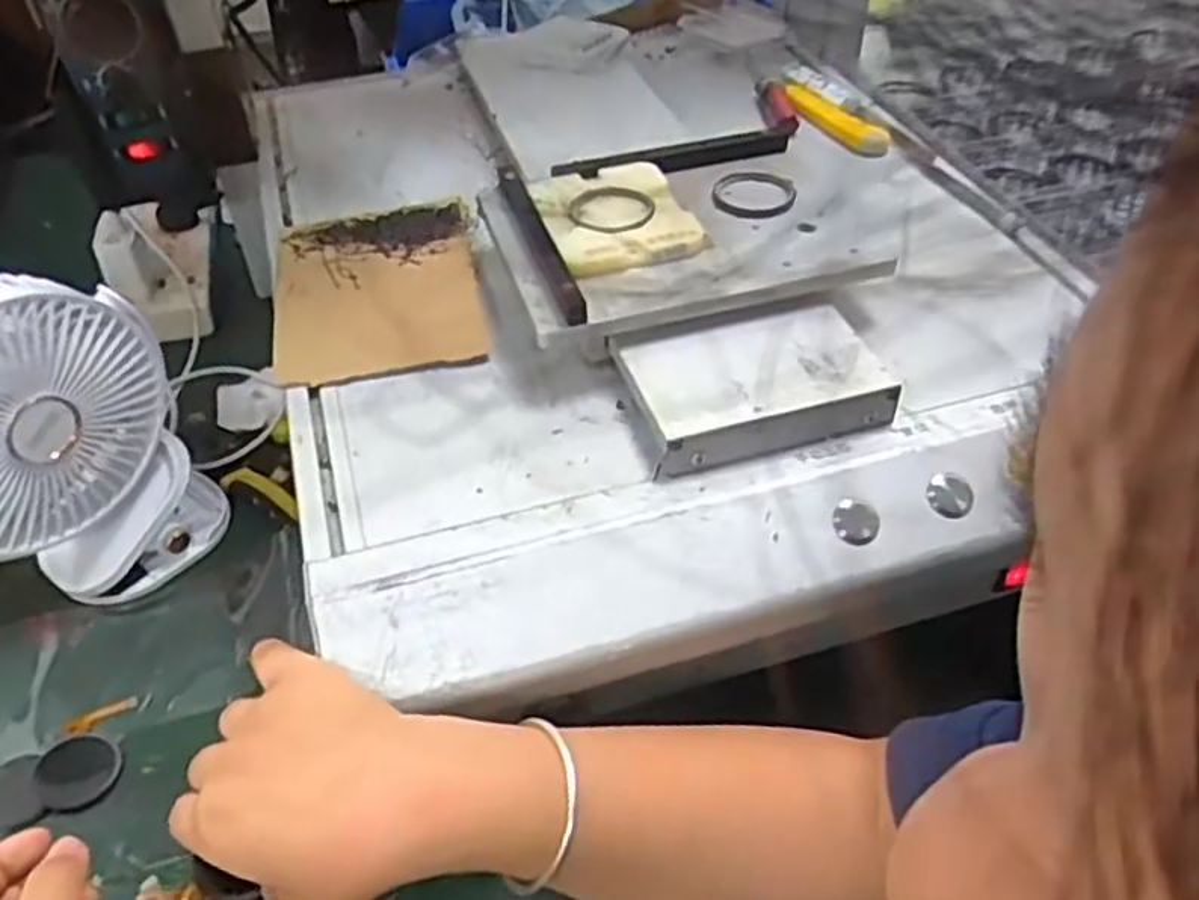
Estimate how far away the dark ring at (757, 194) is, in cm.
55.6
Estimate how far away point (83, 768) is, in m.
0.497
